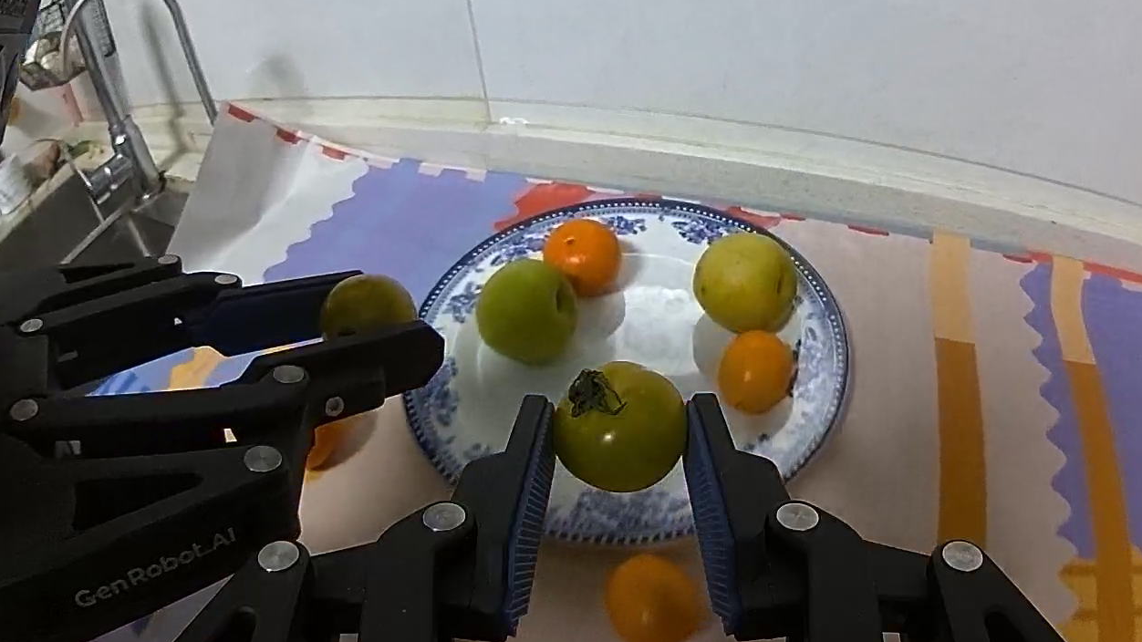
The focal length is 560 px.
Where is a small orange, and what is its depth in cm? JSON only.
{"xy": [582, 246], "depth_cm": 28.6}
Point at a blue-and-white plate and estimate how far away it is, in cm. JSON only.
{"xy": [648, 321], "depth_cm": 28.4}
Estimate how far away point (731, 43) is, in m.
0.29
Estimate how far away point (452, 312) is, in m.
0.29
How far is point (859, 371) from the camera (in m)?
0.25
